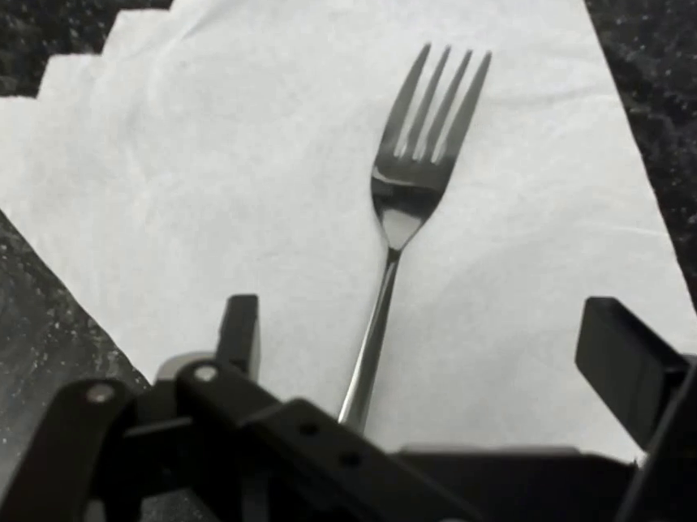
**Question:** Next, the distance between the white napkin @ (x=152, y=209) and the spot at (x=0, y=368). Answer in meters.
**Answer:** 0.096 metres

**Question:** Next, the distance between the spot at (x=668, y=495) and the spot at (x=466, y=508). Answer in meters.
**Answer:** 0.026 metres

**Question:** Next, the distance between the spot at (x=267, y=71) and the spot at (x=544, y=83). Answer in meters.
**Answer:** 0.087 metres

